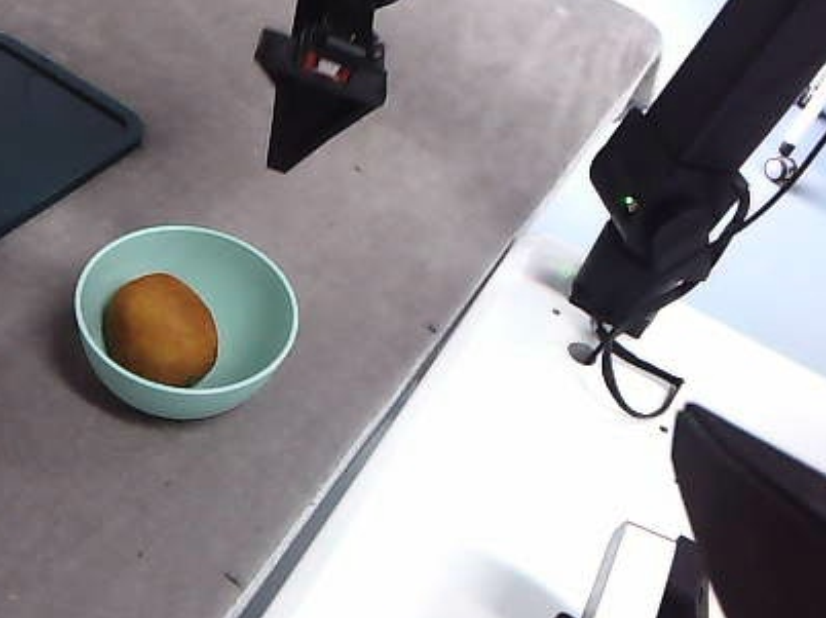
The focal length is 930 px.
### For someone behind the camera facing the same way, is the bowl at (249, 296) on their right-hand side?
no

### Does moving the bowl at (249, 296) to the image centre require decreasing its x-coordinate?
no

